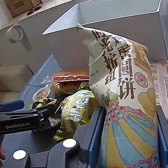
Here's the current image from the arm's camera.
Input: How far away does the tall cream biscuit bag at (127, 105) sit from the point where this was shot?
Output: 9.3 cm
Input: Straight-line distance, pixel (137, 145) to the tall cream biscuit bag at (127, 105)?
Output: 2.3 cm
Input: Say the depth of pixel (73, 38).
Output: 37.4 cm
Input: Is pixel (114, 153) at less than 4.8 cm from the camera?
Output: no
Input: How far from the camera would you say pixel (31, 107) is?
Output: 36.7 cm
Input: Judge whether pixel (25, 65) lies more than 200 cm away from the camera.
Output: no
